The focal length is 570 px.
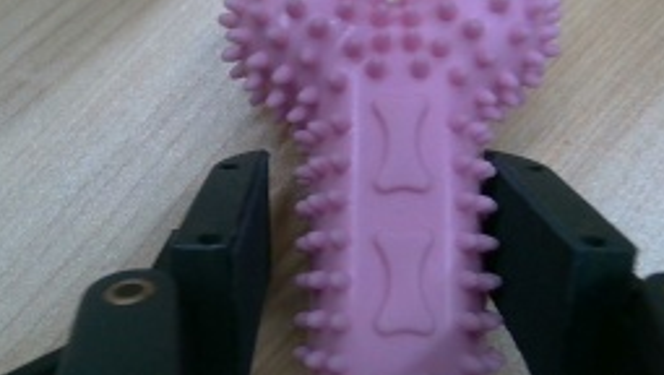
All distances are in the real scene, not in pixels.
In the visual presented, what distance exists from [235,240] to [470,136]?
35 mm

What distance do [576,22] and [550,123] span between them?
24 millimetres

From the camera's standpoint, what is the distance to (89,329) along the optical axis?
0.061 metres

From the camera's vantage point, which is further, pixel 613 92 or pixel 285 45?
pixel 613 92

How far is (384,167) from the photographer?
0.077 m

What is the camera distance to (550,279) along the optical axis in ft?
0.242

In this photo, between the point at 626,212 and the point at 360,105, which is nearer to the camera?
the point at 360,105

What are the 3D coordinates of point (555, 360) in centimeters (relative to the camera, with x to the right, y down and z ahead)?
(2.9, 2.2, 7.4)

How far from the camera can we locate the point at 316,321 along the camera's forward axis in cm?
7.4

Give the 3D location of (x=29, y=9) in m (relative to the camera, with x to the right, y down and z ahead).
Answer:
(-0.066, -0.039, 0.120)

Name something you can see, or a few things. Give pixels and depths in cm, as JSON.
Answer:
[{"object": "bone toy", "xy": [402, 230], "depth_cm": 7.6}]

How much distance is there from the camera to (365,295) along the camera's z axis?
0.244 ft

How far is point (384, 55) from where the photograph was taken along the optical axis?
80 mm

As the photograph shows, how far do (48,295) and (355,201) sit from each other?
0.231ft

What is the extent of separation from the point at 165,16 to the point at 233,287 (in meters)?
0.074

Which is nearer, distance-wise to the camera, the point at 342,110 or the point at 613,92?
the point at 342,110

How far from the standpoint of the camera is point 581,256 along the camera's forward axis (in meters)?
0.068

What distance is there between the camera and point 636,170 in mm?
116
